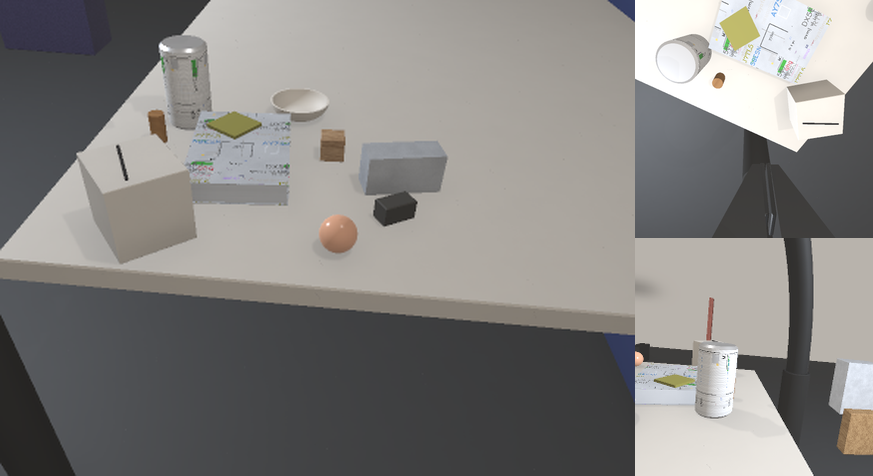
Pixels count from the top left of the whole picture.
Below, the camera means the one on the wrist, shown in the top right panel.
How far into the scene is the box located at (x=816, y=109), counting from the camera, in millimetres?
354 millimetres
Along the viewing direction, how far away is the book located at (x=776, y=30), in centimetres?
34.1 centimetres
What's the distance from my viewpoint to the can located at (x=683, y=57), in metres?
0.271 metres
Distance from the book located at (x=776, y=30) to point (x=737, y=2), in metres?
0.085 metres
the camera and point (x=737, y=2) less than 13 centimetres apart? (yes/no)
No
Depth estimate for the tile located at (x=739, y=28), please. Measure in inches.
13.1 inches
